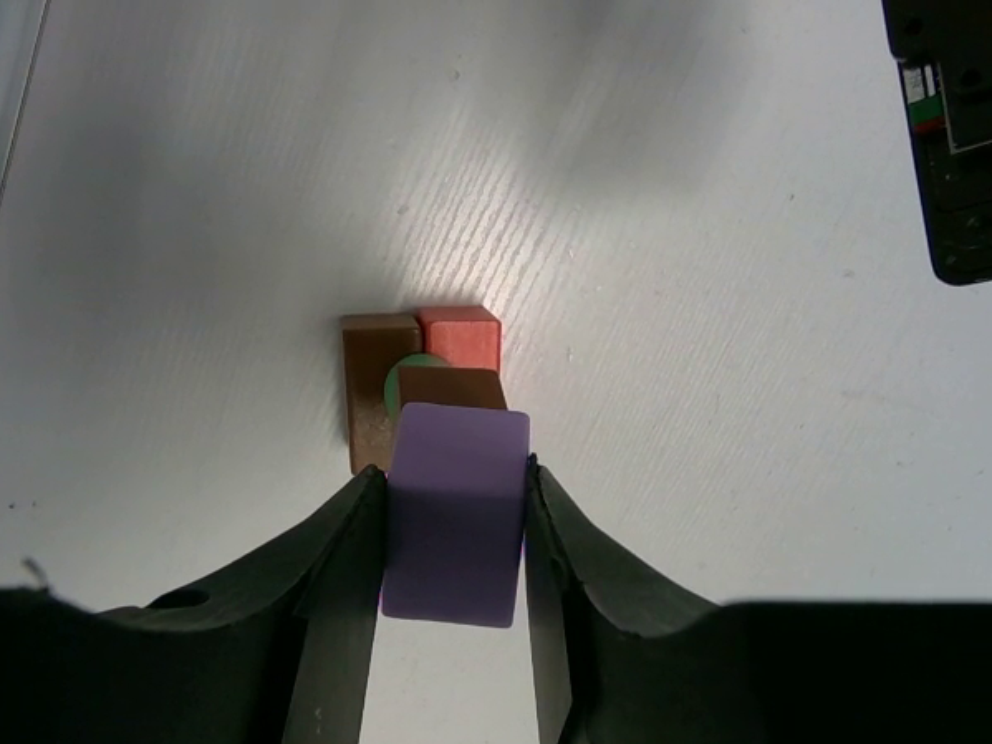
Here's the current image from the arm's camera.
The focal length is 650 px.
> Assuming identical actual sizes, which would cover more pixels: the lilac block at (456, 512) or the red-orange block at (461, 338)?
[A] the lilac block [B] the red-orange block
[A] the lilac block
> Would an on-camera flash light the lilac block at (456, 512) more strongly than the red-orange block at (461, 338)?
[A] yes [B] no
[A] yes
